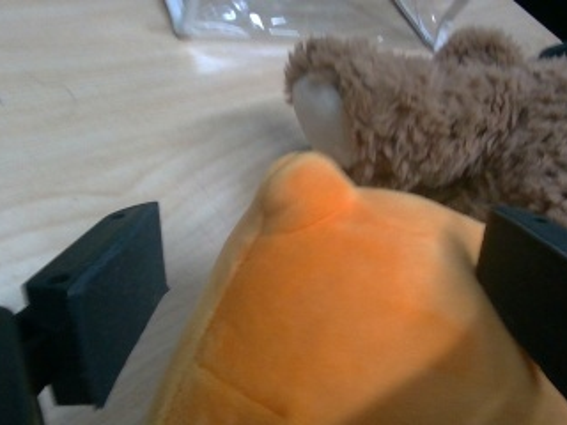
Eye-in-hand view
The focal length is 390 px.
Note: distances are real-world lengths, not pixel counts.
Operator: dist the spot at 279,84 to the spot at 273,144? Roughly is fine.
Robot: 6 centimeters
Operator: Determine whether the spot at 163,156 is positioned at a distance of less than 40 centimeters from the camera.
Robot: yes
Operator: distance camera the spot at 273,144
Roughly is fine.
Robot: 23 centimeters
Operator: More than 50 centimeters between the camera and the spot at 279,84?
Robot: no
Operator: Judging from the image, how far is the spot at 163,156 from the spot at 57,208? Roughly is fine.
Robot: 6 centimeters
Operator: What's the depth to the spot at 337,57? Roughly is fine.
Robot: 17 centimeters
